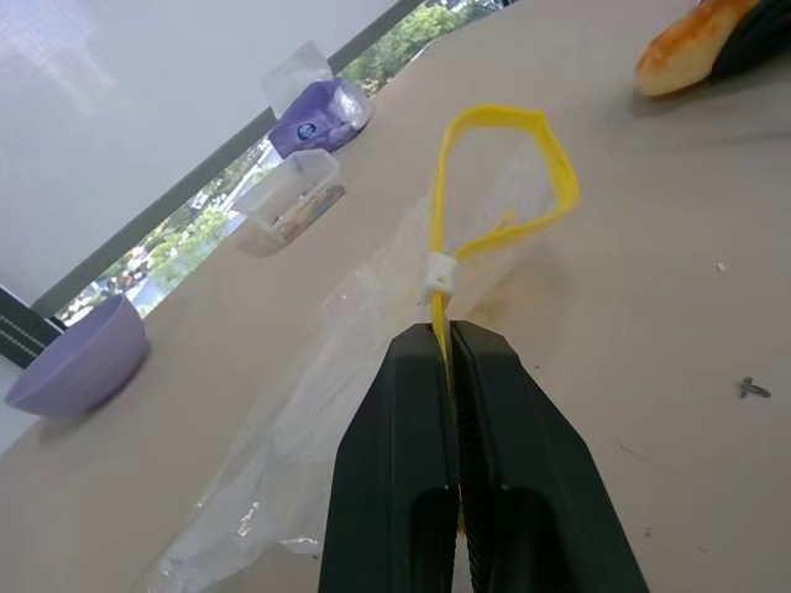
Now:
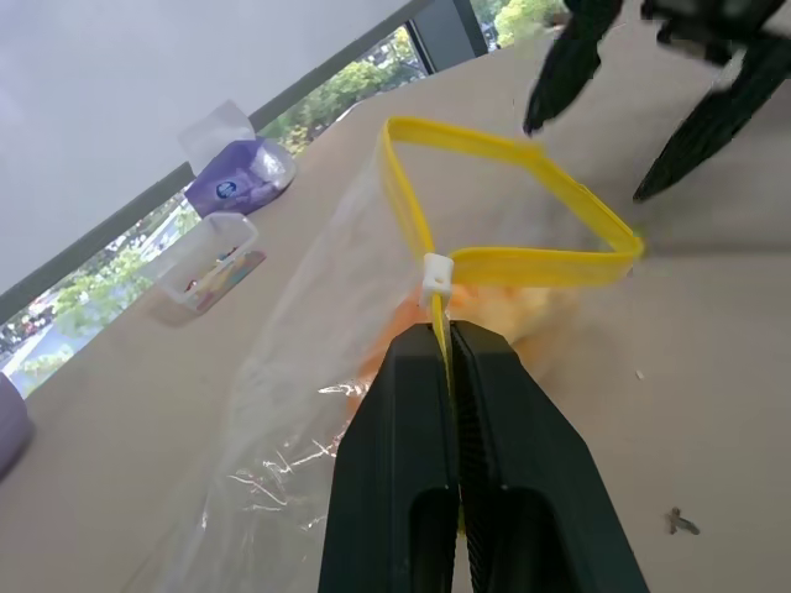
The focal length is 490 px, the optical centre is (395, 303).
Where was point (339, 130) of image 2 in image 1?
[410, 72]
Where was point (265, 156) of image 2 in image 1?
[342, 97]
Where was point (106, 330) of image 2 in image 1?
[204, 264]
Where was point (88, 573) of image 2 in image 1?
[206, 448]
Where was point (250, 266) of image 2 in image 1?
[331, 199]
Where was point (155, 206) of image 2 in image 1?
[240, 153]
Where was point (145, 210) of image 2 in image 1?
[231, 157]
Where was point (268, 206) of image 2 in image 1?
[346, 146]
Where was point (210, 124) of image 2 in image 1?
[290, 67]
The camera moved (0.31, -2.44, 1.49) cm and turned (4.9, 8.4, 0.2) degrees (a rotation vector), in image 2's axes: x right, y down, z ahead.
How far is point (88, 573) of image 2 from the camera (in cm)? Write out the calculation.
Match in image 1: (206, 448)
Lens distortion: small
Without the rotation = (206, 448) rotated by (-4.9, -8.4, -0.2) degrees = (111, 508)
Disparity in y = 508 − 573 = -65 px
Pixels from centre = 508 − 303 = 205 px
Depth = (focal length × move down − pixels from centre × move ahead) ÷ disparity = (490 × (-2.44) − 205 × 1.49) ÷ (-65) = (-1195.6 − 305.45) ÷ (-65) = -1501.05 ÷ (-65) = 23.1 cm
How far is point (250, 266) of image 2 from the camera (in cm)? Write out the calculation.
Match in image 1: (331, 199)
Lens distortion: small
Without the rotation = (331, 199) rotated by (-4.9, -8.4, -0.2) degrees = (257, 240)
Disparity in y = 240 − 266 = -26 px
Pixels from centre = 240 − 303 = -63 px
Depth = (focal length × move down − pixels from centre × move ahead) ÷ disparity = (490 × (-2.44) − (-63) × 1.49) ÷ (-26) = (-1195.6 − (-93.87)) ÷ (-26) = -1101.73 ÷ (-26) = 42.4 cm
